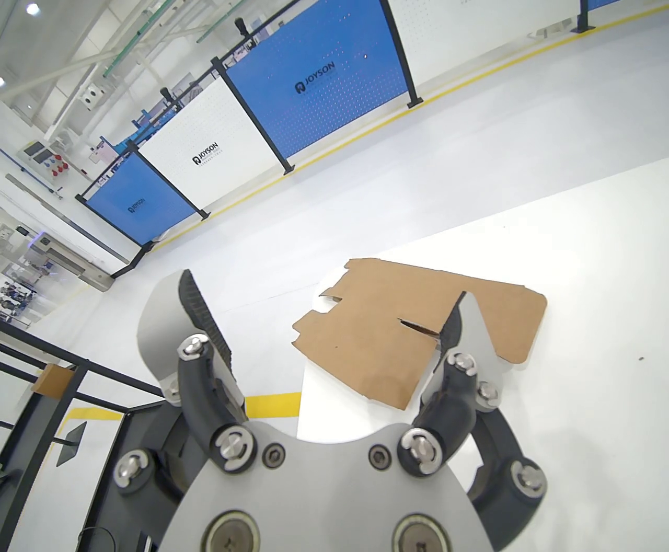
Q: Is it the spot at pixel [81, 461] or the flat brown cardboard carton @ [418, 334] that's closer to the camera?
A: The flat brown cardboard carton @ [418, 334].
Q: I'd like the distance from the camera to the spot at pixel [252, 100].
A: 213 cm.
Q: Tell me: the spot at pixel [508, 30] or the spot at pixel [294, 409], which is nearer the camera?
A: The spot at pixel [294, 409].
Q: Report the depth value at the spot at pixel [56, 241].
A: 286 cm.
